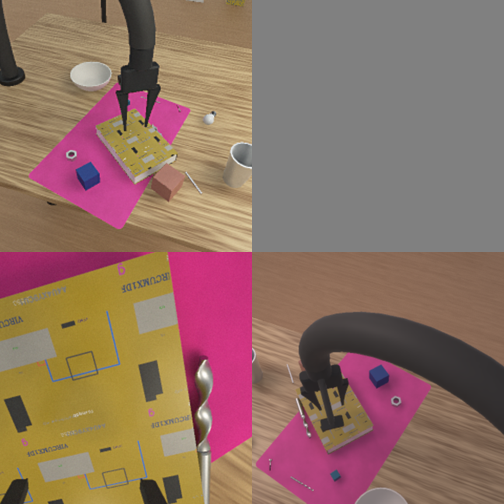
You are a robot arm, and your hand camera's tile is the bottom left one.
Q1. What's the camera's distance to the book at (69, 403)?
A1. The depth at the book at (69, 403) is 0.118 metres.

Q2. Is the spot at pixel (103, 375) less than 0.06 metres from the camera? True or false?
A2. false

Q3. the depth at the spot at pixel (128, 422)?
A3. The z-distance from the camera to the spot at pixel (128, 422) is 0.126 metres.

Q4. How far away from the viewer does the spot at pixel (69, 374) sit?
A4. In this image, the depth of the spot at pixel (69, 374) is roughly 0.113 metres.

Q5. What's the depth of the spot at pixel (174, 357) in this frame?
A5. In this image, the depth of the spot at pixel (174, 357) is roughly 0.117 metres.

